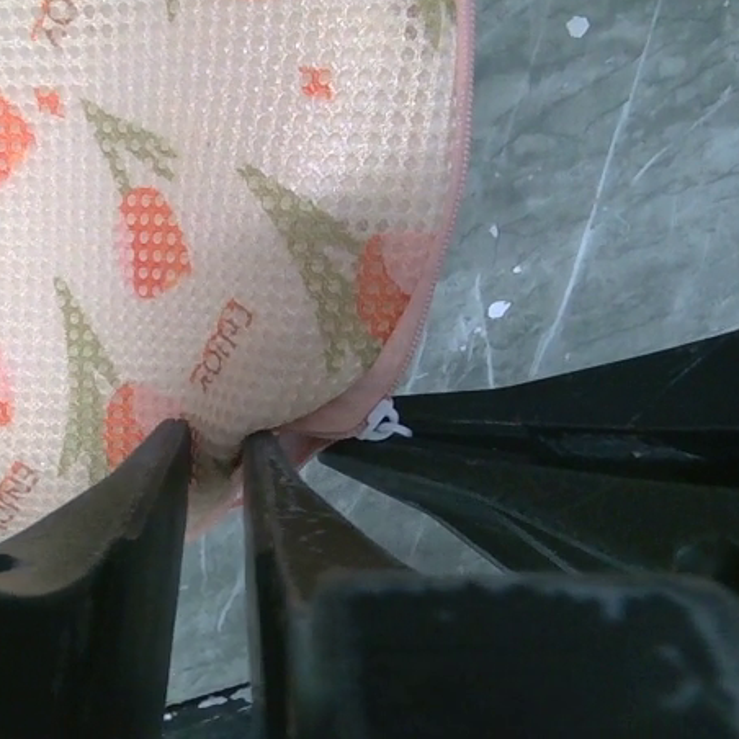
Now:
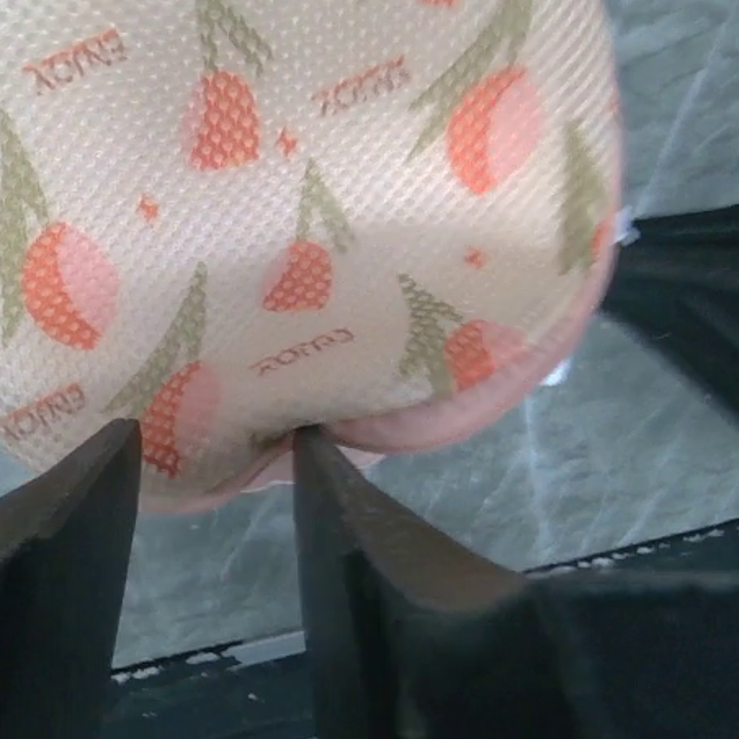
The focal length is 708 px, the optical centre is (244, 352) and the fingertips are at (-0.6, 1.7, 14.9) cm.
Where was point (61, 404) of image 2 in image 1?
[16, 487]
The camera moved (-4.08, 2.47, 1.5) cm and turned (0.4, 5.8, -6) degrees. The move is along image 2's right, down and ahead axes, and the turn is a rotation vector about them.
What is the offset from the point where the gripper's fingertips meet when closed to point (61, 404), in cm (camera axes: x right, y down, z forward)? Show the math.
Same point in image 1: (16, 487)
Lens distortion: small
With the camera's turn undone = (16, 487) rotated by (-0.4, -5.8, 6) degrees = (-80, 468)
Parallax in x = -80 - 61 = -141 px
Pixels from centre = -80 - 244 = -324 px
Depth = (focal length * move right - pixels from centre * move ahead) / parallax = (708 * (-4.08) - (-324) * 1.5) / (-141) = (-2888.64 - (-486)) / (-141) = -2402.64 / (-141) = 17.0 cm
Right of the camera = (x - centre x) * depth / focal length = (61 - 244) * 17.0 / 708 = -4.4 cm
Down from the camera = (y - centre y) * depth / focal length = (404 - 352) * 17.0 / 708 = 1.2 cm
Offset = (right, down, depth) - fingertips = (-4.4, 1.2, 17.0) - (-0.6, 1.7, 14.9) = (-3.8, -0.5, 2.1) cm
Between the fingers? no
